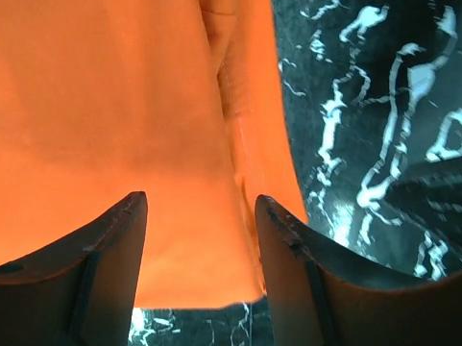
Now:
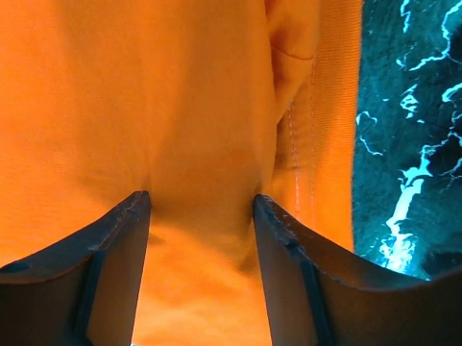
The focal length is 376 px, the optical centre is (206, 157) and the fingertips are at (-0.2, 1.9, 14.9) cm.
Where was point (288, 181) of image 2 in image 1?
[234, 127]
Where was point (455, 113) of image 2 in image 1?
[351, 49]
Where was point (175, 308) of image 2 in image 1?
[159, 258]
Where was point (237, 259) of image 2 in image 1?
[206, 202]
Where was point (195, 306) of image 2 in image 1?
[175, 251]
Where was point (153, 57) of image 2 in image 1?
[106, 33]
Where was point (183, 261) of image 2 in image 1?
[161, 211]
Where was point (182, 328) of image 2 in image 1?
[166, 277]
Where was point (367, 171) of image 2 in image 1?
[295, 110]
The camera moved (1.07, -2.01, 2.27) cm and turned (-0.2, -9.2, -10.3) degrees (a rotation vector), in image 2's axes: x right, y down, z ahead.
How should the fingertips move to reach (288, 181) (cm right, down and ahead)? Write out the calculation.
Same point in image 1: (234, 127)
Lens distortion: small
Corrected for the turn = (234, 127) rotated by (0.2, 9.2, 10.3) degrees = (301, 136)
Parallax in y = 136 - 181 = -45 px
Pixels from centre = 136 - 157 = -21 px
Depth = (focal length * move down - pixels from centre * move ahead) / parallax = (376 * (-2.01) - (-21) * 2.27) / (-45) = (-755.76 - (-47.67)) / (-45) = -708.09 / (-45) = 15.7 cm
Right of the camera = (x - centre x) * depth / focal length = (288 - 206) * 15.7 / 376 = 3.4 cm
Down from the camera = (y - centre y) * depth / focal length = (181 - 157) * 15.7 / 376 = 1.0 cm
From the fingertips = (right, down, depth) - fingertips = (3.4, 1.0, 15.7) - (-0.2, 1.9, 14.9) = (3.6, -0.9, 0.8) cm
Between the fingers? maybe
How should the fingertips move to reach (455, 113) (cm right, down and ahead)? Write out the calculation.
Same point in image 1: (351, 49)
Lens distortion: small
Corrected for the turn = (351, 49) rotated by (0.2, 9.2, 10.3) degrees = (445, 74)
Parallax in y = 74 - 113 = -39 px
Pixels from centre = 74 - 157 = -83 px
Depth = (focal length * move down - pixels from centre * move ahead) / parallax = (376 * (-2.01) - (-83) * 2.27) / (-39) = (-755.76 - (-188.41)) / (-39) = -567.35 / (-39) = 14.5 cm
Right of the camera = (x - centre x) * depth / focal length = (455 - 206) * 14.5 / 376 = 9.6 cm
Down from the camera = (y - centre y) * depth / focal length = (113 - 157) * 14.5 / 376 = -1.7 cm
From the fingertips = (right, down, depth) - fingertips = (9.6, -1.7, 14.5) - (-0.2, 1.9, 14.9) = (9.8, -3.6, -0.4) cm
Between the fingers? no
